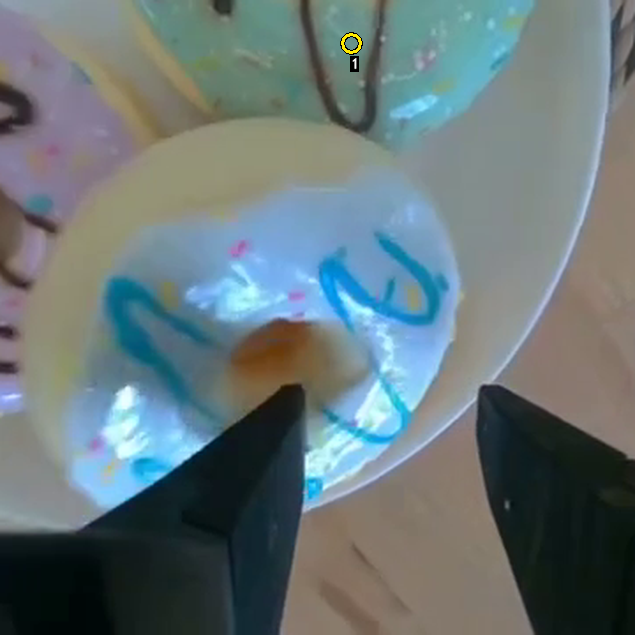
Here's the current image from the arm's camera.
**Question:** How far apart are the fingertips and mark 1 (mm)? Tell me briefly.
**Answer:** I'd put it at 67 millimeters.

